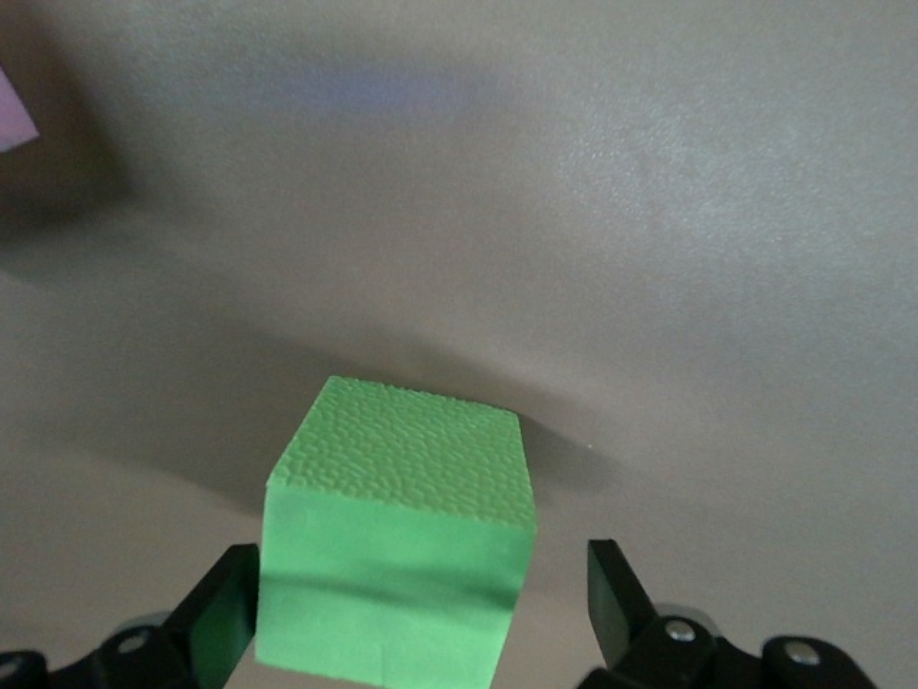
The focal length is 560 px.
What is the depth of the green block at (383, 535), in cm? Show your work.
Actual span ≈ 6.0 cm
Edges: (265, 513), (528, 563)
Apparent span = sqrt((528 - 265)^2 + (563 - 513)^2) = 268 px
Distance from the camera = focal length * actual span / apparent span = 560 * 6.0 / 268 = 12.5 cm
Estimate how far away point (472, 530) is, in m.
0.12
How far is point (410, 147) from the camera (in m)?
0.15
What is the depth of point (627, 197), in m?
0.15
